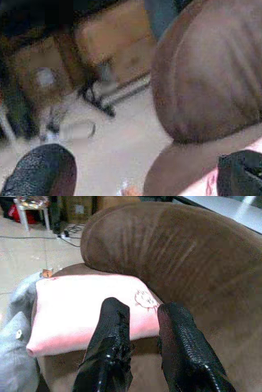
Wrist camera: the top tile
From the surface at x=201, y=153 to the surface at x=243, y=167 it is 728 millimetres.
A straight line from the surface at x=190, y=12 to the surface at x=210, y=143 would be 299 millimetres long.
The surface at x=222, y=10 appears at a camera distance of 816 millimetres.
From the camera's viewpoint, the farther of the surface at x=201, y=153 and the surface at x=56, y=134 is the surface at x=56, y=134.
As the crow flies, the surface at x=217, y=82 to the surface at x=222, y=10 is 155 millimetres.
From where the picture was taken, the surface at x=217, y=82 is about 805 millimetres away.
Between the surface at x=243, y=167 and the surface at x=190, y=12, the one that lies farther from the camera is the surface at x=190, y=12.
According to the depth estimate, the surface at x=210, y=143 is 824 millimetres from the camera.
